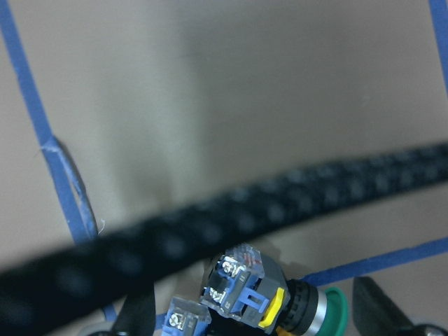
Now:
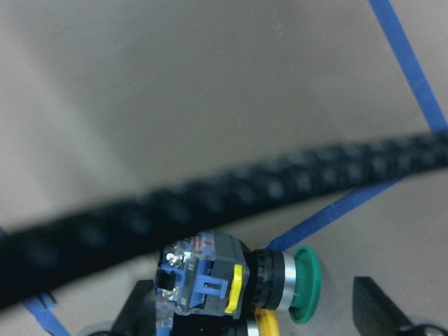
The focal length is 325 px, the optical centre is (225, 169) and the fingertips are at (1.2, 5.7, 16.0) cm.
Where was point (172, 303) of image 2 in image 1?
[216, 304]
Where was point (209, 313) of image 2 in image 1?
[244, 322]
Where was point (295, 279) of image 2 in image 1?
[324, 315]
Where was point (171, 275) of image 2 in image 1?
[223, 280]
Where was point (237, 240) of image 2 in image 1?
[279, 267]
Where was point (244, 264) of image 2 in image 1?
[286, 289]
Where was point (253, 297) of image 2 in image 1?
[284, 320]
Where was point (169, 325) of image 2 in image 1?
[206, 321]
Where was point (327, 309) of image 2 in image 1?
out of view
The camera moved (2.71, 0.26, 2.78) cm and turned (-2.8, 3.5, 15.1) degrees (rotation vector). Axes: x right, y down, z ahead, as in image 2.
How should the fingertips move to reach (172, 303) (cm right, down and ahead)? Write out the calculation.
Match in image 1: (216, 304)
Lens distortion: small
With the camera's turn undone = (216, 304) rotated by (2.8, -3.5, -15.1) degrees = (229, 286)
Shift in x = 229 - 172 = 57 px
Pixels from centre = 229 - 225 = 4 px
Depth = (focal length · move right - pixels from centre · move ahead) / shift = (325 · 2.71 - 4 · 2.78) / 57 = (880.75 - 11.12) / 57 = 869.63 / 57 = 15.3 cm
Right of the camera = (x - centre x) · depth / focal length = (172 - 225) · 15.3 / 325 = -2.5 cm
Down from the camera = (y - centre y) · depth / focal length = (303 - 169) · 15.3 / 325 = 6.3 cm
Offset = (right, down, depth) - fingertips = (-2.5, 6.3, 15.3) - (1.2, 5.7, 16.0) = (-3.7, 0.6, -0.7) cm
If I closed now, would that point be between the fingertips? maybe
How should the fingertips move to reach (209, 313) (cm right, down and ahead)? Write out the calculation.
Match in image 1: (244, 322)
Lens distortion: small
With the camera's turn undone = (244, 322) rotated by (2.8, -3.5, -15.1) degrees = (260, 295)
Shift in x = 260 - 209 = 51 px
Pixels from centre = 260 - 225 = 35 px
Depth = (focal length · move right - pixels from centre · move ahead) / shift = (325 · 2.71 - 35 · 2.78) / 51 = (880.75 - 97.3) / 51 = 783.45 / 51 = 15.4 cm
Right of the camera = (x - centre x) · depth / focal length = (209 - 225) · 15.4 / 325 = -0.8 cm
Down from the camera = (y - centre y) · depth / focal length = (313 - 169) · 15.4 / 325 = 6.8 cm
Offset = (right, down, depth) - fingertips = (-0.8, 6.8, 15.4) - (1.2, 5.7, 16.0) = (-2.0, 1.1, -0.6) cm
If I closed now, would that point be between the fingertips? maybe
